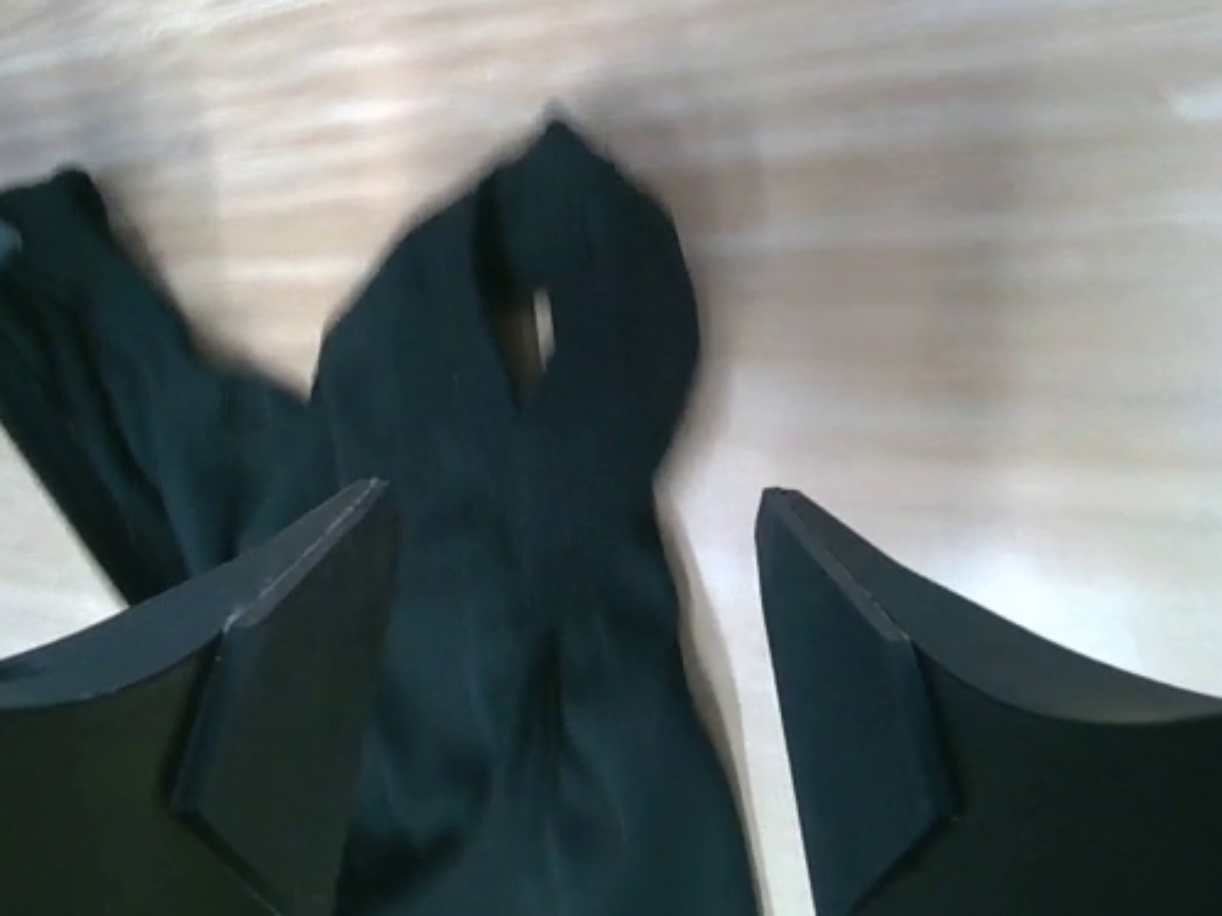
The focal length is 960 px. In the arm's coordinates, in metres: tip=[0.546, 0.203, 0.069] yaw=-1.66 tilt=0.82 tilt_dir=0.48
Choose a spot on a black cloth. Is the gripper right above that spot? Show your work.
Black cloth: at (549, 831)
Spot straight below the gripper: (696, 434)
Gap right in the image ≈ -0.032 m
Gap up in the image ≈ -0.100 m
Image right, in the arm's axes = (cos(yaw), sin(yaw)) = (cos(-1.66), sin(-1.66)) = (-0.089, -0.996)
Image up, in the arm's axes = (-sin(yaw), cos(yaw)) = (0.996, -0.089)
Move = gap right × image right + gap up × image up = -0.032 × (-0.089, -0.996) + (-0.100) × (0.996, -0.089) = (-0.097, 0.041) m
New position = tip + move = (0.546, 0.203) + (-0.097, 0.041) = (0.449, 0.244) m
Length of the move = √((-0.097)² + 0.041²) = 0.105 m
Lined up (within 0.02 m)? 0.105 ≥ 0.02, so no
